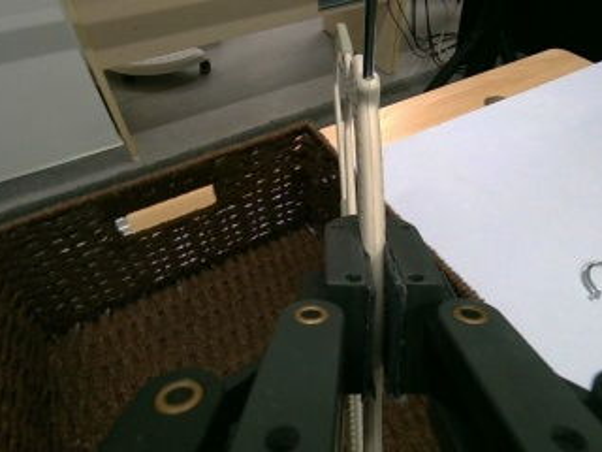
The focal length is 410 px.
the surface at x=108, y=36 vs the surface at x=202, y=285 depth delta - 85 cm
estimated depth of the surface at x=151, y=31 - 127 cm
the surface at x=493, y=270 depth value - 38 cm
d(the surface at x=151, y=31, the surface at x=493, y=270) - 127 cm
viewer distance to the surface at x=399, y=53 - 179 cm
